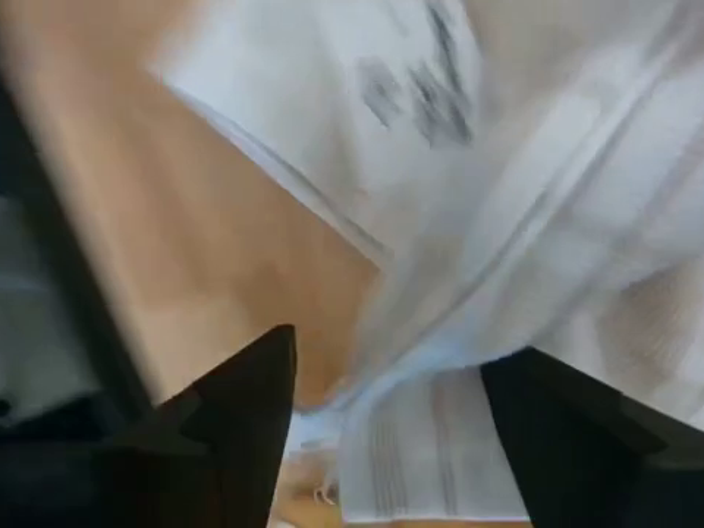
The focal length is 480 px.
Operator: Give me the range from the camera to the spot at x=544, y=206. In inches, please. A rough figure will do. Number only.
Robot: 5
Operator: Length of the straight line joining the spot at x=544, y=206 and the spot at x=34, y=38? In inches, please. A rough figure will do. Number only.
Robot: 6
Operator: Is the spot at x=525, y=314 more remote from the camera than the spot at x=159, y=220? True or false?
Robot: False
